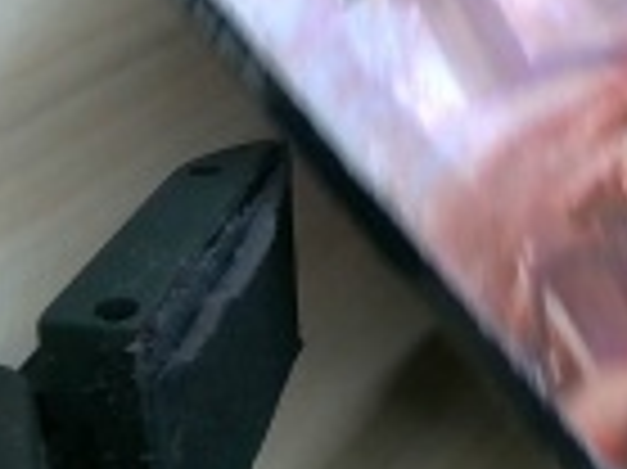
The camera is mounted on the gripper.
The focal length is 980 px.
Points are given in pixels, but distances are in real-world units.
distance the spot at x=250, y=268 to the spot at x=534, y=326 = 25 mm
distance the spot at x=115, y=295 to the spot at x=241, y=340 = 14 mm
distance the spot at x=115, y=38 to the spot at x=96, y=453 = 93 mm
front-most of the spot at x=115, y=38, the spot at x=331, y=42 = the spot at x=331, y=42
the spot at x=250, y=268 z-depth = 85 mm
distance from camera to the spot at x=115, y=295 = 73 mm
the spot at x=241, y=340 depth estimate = 83 mm
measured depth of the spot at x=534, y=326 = 86 mm
